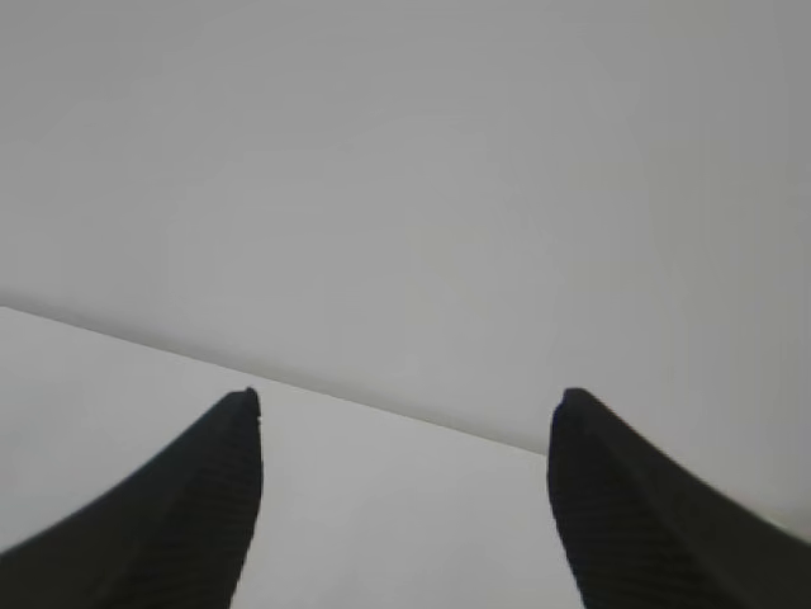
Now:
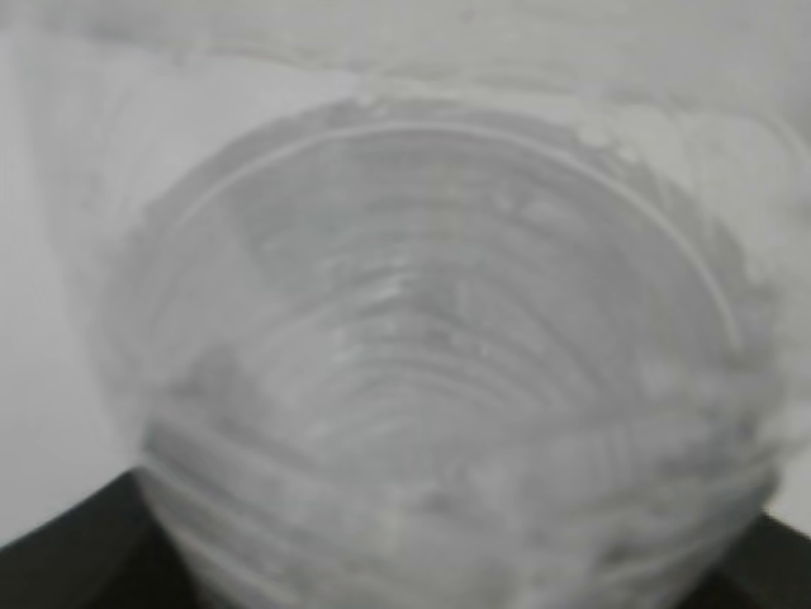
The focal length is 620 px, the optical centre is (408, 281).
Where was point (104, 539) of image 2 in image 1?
on the gripper
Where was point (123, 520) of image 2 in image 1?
on the gripper
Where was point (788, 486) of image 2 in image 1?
out of view
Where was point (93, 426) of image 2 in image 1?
out of view
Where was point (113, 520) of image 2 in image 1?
on the gripper
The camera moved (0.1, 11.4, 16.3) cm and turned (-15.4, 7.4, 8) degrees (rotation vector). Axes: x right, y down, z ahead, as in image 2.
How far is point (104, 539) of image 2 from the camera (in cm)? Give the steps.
Same point in image 1: it moves with the camera, so can't triangulate
Depth ≈ 7.2 cm
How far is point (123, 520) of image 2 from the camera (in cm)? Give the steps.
Same point in image 1: it moves with the camera, so can't triangulate
Depth ≈ 7.5 cm
